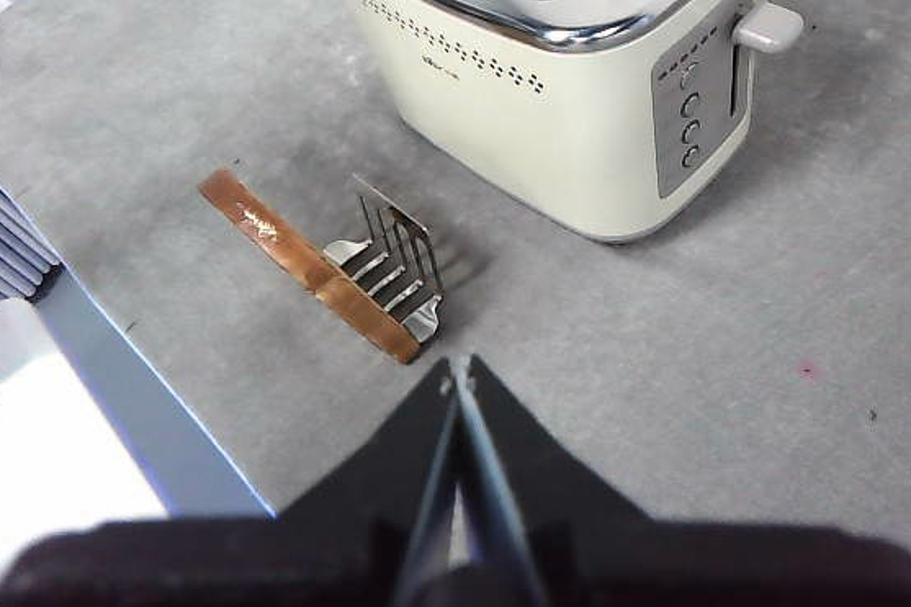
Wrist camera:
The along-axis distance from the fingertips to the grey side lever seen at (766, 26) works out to 27.6 cm.
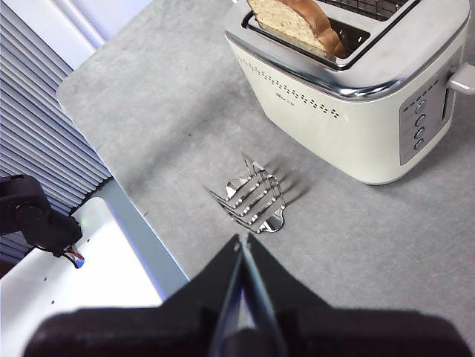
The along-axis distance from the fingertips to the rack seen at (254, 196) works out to 33.7 cm.
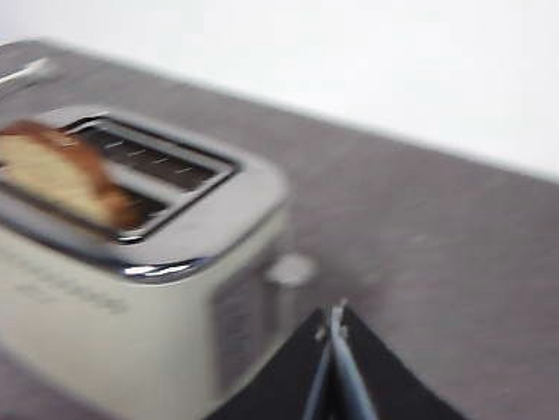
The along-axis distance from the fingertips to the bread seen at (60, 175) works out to 30.9 cm.
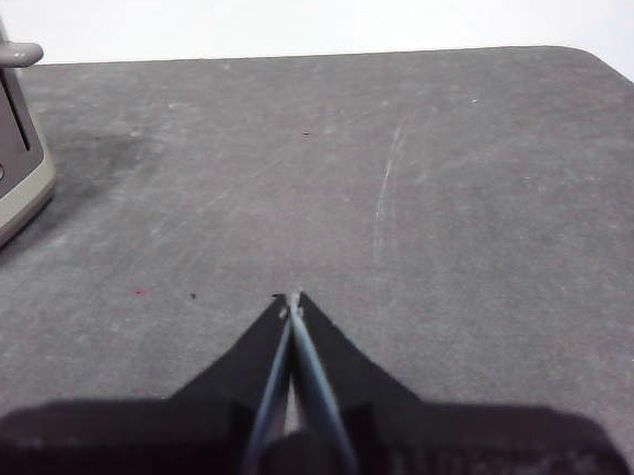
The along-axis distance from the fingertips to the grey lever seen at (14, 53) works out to 24.0 cm.
